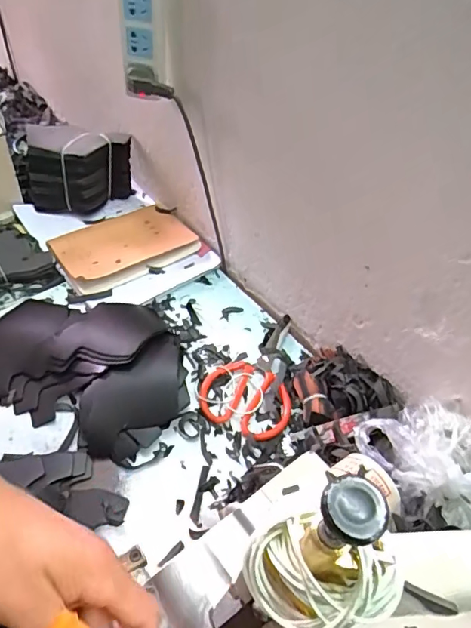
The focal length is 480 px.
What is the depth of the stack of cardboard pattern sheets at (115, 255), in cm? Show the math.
Edges: (64, 273), (189, 228)
Actual span ≈ 21.1 cm
Span in the image = √((189 − 64)² + (273 − 228)²) = 133 px
Depth = focal length × actual span / span in the image = 480 × 21.1 / 133 = 76.2 cm
